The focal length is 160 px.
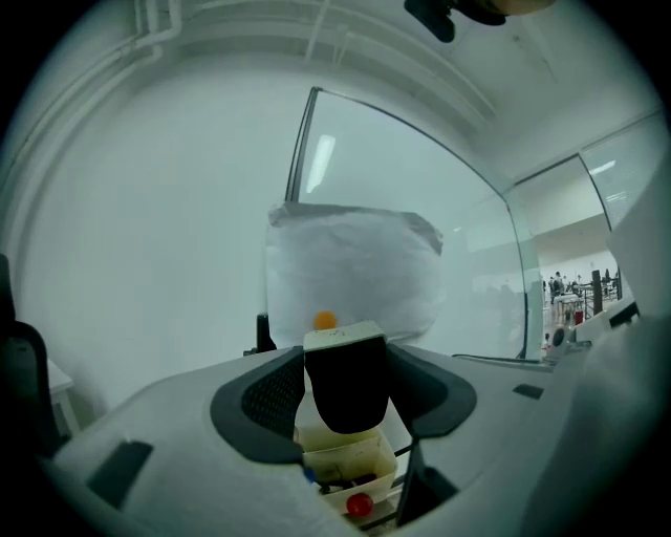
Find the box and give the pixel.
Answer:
(352, 462)

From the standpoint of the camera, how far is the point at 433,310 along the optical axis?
10.36 inches

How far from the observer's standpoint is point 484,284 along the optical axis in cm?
37.8

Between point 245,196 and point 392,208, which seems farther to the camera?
point 392,208

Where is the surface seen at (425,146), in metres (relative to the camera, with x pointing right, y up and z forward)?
(0.279, 0.397, 0.401)

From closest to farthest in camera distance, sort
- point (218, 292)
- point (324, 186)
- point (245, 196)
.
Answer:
point (218, 292) → point (245, 196) → point (324, 186)

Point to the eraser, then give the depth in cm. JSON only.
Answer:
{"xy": [346, 380], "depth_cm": 9.8}

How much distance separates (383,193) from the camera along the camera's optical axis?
287 mm

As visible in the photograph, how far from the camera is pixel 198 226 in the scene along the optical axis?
0.591 feet

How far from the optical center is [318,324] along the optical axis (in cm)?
20.5

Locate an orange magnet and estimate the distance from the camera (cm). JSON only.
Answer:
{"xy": [324, 321], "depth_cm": 20.7}

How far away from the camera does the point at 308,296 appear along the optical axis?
21.1 cm

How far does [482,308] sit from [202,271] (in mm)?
635

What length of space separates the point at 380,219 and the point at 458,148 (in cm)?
74.0

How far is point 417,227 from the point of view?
262mm

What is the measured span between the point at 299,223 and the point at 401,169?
0.285m

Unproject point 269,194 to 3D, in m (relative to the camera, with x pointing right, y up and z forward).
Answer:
(-0.106, 0.114, 0.220)

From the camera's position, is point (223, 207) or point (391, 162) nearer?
point (223, 207)

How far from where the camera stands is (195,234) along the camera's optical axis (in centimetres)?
17.8
